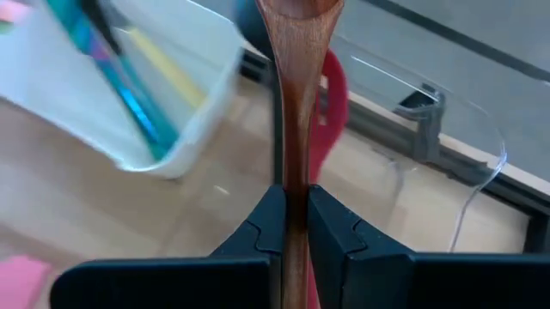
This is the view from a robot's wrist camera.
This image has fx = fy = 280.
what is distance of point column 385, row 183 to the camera Approximately 27.8cm
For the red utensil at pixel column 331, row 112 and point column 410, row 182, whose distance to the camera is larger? Point column 410, row 182
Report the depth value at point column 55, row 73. Approximately 25.7cm
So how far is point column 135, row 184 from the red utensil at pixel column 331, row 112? Approximately 19.0cm
